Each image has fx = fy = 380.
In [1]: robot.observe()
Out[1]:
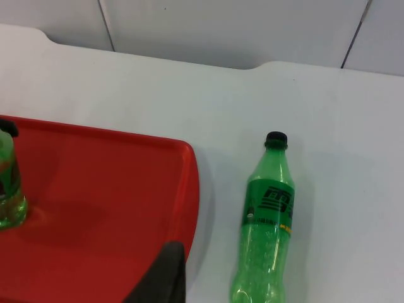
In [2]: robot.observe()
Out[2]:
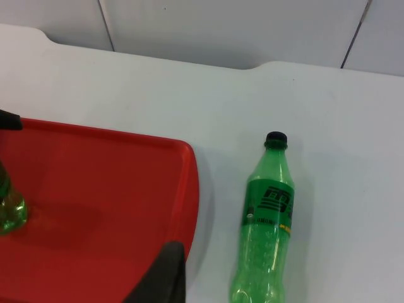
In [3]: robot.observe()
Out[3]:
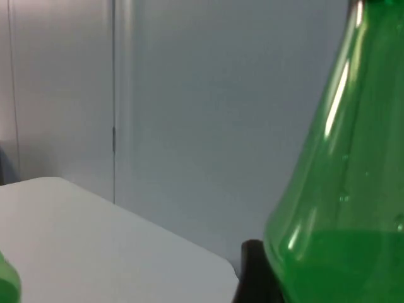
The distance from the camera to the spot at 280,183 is 449 mm.
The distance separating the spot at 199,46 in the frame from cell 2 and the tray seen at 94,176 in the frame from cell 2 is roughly 282 mm.
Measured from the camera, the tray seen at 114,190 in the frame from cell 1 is 536 mm away.
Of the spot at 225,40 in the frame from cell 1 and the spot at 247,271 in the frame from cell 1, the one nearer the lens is the spot at 247,271 in the frame from cell 1.
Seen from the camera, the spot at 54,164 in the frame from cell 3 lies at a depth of 821 mm.
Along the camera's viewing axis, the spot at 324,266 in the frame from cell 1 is 480 mm out.
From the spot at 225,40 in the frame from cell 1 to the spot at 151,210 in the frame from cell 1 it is 305 mm.
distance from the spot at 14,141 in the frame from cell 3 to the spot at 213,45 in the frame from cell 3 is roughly 659 mm
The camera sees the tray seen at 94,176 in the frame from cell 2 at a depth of 547 mm.
